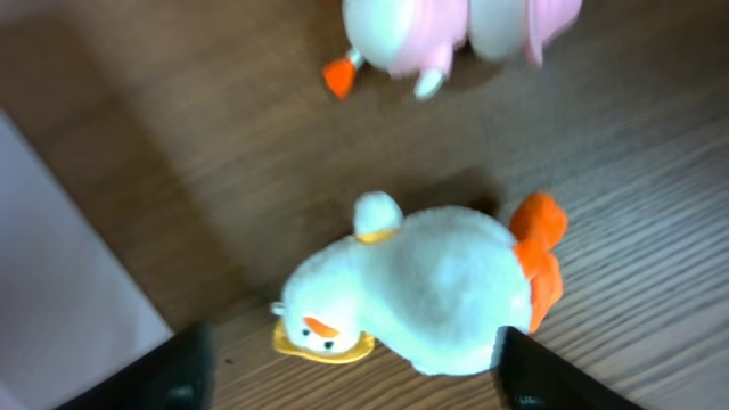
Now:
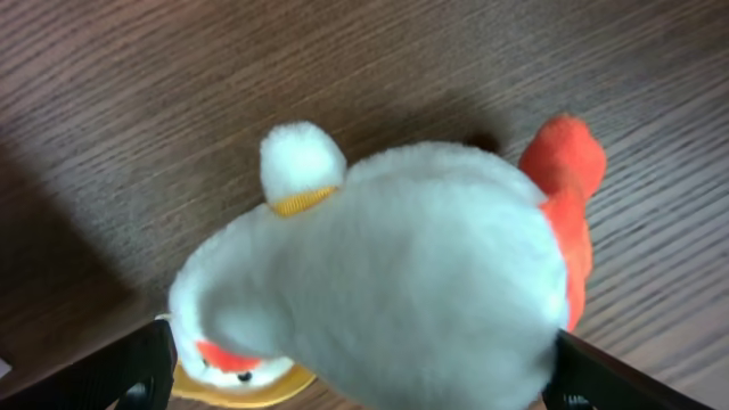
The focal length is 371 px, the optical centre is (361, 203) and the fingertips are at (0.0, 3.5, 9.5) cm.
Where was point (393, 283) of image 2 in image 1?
[430, 286]
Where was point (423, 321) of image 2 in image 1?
[442, 304]
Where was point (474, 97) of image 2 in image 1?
[483, 173]
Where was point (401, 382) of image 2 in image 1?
[430, 335]
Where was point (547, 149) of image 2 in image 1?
[525, 214]
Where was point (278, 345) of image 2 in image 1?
[359, 322]
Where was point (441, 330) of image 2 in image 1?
[451, 309]
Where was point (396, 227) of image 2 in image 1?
[433, 256]
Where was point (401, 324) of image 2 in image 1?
[434, 308]
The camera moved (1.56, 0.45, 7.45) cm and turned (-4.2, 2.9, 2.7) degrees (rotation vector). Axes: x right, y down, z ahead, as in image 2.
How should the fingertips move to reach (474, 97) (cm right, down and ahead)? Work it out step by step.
In image 1: (483, 173)
Lens distortion: small
Corrected for the turn = (483, 173) rotated by (4.2, -2.9, -2.7) degrees = (461, 141)
Shift in y = 141 − 97 = 44 px
Pixels from centre = 141 − 203 = -62 px
Depth = (focal length × move down − pixels from centre × move ahead) ÷ shift = (371 × 0.45 − (-62) × 7.45) ÷ 44 = (166.95 − (-461.9)) ÷ 44 = 628.85 ÷ 44 = 14.3 cm
Right of the camera = (x − centre x) × depth ÷ focal length = (474 − 361) × 14.3 ÷ 371 = 4.4 cm
Down from the camera = (y − centre y) × depth ÷ focal length = (97 − 203) × 14.3 ÷ 371 = -4.1 cm
Offset = (right, down, depth) − fingertips = (4.4, -4.1, 14.3) − (0.0, 3.5, 9.5) = (4.4, -7.6, 4.8) cm
Between the fingers? no
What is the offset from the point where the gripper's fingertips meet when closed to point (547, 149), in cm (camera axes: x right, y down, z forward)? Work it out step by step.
In image 1: (525, 214)
Lens distortion: small
Corrected for the turn = (525, 214) rotated by (4.2, -2.9, -2.7) degrees = (503, 180)
Shift in x = 503 − 547 = -44 px
Pixels from centre = 503 − 361 = 142 px
Depth = (focal length × move right − pixels from centre × move ahead) ÷ shift = (371 × 1.56 − 142 × 7.45) ÷ (-44) = (578.76 − 1057.9) ÷ (-44) = -479.14 ÷ (-44) = 10.9 cm
Right of the camera = (x − centre x) × depth ÷ focal length = (547 − 361) × 10.9 ÷ 371 = 5.5 cm
Down from the camera = (y − centre y) × depth ÷ focal length = (149 − 203) × 10.9 ÷ 371 = -1.6 cm
Offset = (right, down, depth) − fingertips = (5.5, -1.6, 10.9) − (0.0, 3.5, 9.5) = (5.5, -5.1, 1.4) cm
Between the fingers? no
